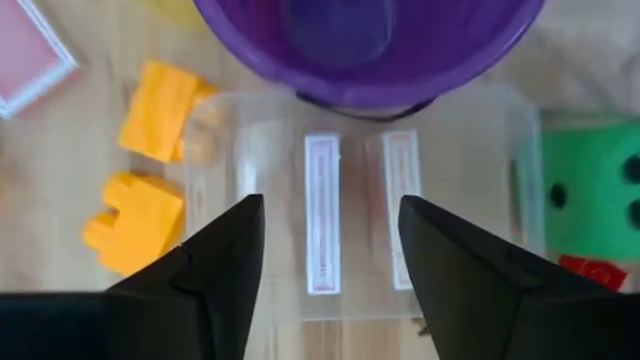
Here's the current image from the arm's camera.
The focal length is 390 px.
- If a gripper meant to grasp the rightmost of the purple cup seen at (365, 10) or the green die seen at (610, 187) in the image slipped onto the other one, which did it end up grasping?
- The purple cup.
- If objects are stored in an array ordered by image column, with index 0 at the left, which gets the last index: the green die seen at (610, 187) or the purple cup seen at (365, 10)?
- The green die.
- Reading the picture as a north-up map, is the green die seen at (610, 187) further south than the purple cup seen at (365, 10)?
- Yes.
